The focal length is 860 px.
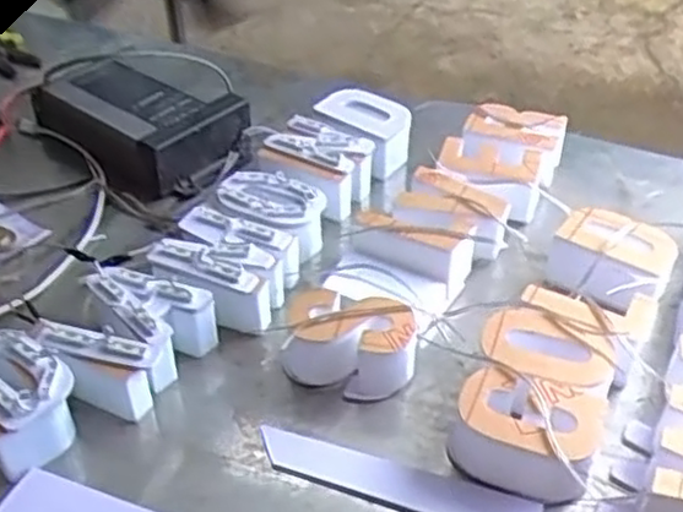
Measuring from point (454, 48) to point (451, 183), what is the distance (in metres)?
2.04

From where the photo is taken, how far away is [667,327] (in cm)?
62.6

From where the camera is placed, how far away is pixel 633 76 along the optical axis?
104.16 inches

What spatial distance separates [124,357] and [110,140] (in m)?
0.27

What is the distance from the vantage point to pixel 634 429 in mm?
548

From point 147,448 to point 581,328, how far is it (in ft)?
0.95

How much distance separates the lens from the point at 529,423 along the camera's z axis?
50.1 centimetres

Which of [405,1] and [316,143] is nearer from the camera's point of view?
[316,143]

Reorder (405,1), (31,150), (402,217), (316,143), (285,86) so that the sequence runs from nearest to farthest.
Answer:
(402,217) < (316,143) < (31,150) < (285,86) < (405,1)

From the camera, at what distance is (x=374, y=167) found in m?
0.74

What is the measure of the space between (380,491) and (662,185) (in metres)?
0.43

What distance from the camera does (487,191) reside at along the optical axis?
681 mm

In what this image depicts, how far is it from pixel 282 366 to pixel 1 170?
33.5 centimetres

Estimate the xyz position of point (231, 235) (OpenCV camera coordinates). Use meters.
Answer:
(-0.080, -0.015, 0.621)

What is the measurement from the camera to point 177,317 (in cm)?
57.4

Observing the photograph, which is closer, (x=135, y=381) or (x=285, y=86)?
(x=135, y=381)

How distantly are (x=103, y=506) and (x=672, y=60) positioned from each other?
2.65 m

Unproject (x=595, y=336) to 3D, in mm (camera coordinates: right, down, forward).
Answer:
(164, 52, 551)

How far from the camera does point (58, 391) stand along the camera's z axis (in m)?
0.51

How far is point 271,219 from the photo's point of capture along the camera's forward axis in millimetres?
641

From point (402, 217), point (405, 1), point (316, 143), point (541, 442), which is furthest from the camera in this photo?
point (405, 1)

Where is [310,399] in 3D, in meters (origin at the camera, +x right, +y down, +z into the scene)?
(-0.021, 0.097, 0.574)

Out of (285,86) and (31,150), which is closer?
(31,150)
